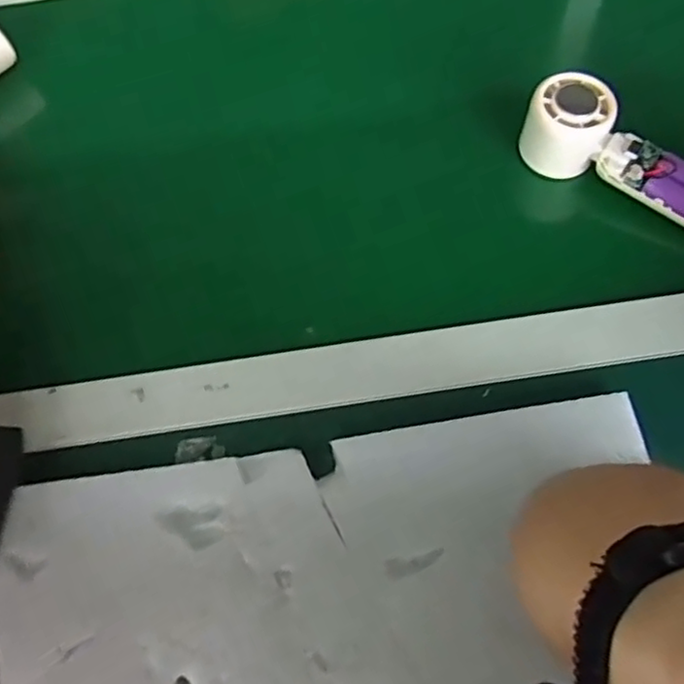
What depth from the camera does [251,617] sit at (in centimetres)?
37.2

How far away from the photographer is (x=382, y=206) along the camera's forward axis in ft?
1.55

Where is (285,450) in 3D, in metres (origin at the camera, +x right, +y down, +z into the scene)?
(-0.033, 0.062, 0.403)

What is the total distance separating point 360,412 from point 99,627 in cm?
18.3

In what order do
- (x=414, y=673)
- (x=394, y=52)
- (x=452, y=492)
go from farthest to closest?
(x=394, y=52)
(x=452, y=492)
(x=414, y=673)

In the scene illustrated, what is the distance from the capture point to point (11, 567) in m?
0.39

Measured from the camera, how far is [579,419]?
0.40 meters

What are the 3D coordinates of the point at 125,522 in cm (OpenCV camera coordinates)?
(-12.3, 10.1, 39.4)

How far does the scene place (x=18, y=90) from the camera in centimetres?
59.2

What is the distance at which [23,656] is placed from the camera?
14.64 inches

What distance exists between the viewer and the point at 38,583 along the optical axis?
1.260 ft

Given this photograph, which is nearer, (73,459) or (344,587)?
(344,587)

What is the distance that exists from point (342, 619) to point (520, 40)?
60.0cm

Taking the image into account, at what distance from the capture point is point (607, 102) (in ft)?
1.43

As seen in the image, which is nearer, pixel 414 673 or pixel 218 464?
pixel 414 673

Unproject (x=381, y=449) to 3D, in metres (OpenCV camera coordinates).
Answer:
(0.024, 0.062, 0.404)

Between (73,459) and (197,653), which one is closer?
(197,653)

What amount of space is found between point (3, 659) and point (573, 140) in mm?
458

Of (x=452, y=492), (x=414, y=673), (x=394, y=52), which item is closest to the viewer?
(x=414, y=673)

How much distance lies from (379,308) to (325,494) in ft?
0.44

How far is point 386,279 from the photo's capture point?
1.536 ft

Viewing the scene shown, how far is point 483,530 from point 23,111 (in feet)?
1.75

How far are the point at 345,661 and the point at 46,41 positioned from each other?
0.56 m
